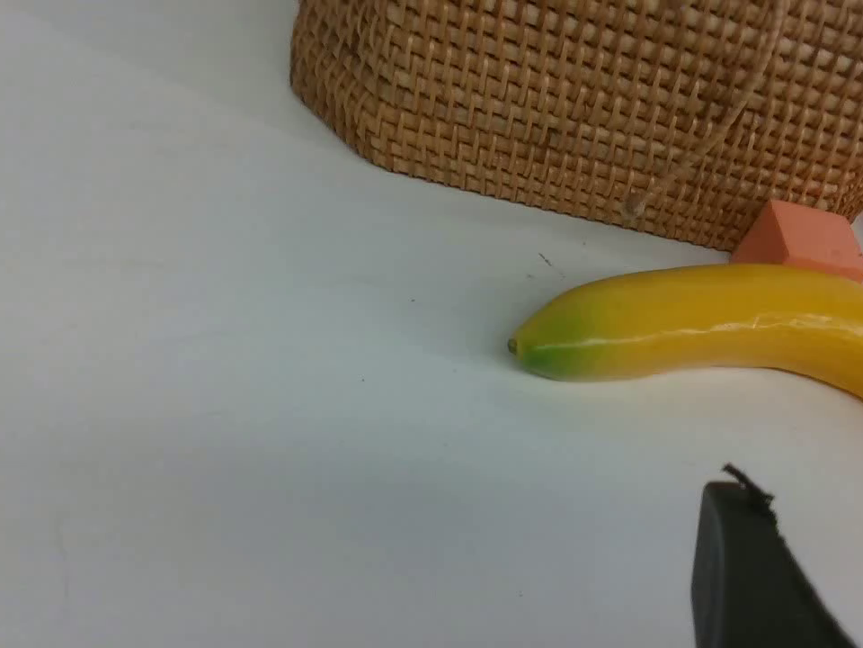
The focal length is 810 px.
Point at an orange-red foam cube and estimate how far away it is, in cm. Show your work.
Location: (802, 237)
Edges: (749, 230), (859, 247)
Size in pixels = sqrt((859 - 749)^2 + (247 - 230)^2) = 111 px
Real size ≈ 4.2 cm
Depth = focal length * real size / size in pixels = 810 * 4.2 / 111 = 30.6 cm
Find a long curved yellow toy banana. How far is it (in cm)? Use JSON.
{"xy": [794, 320], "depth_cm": 27.7}
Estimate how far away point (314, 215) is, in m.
0.293
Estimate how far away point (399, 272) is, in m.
0.289
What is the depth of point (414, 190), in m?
0.320
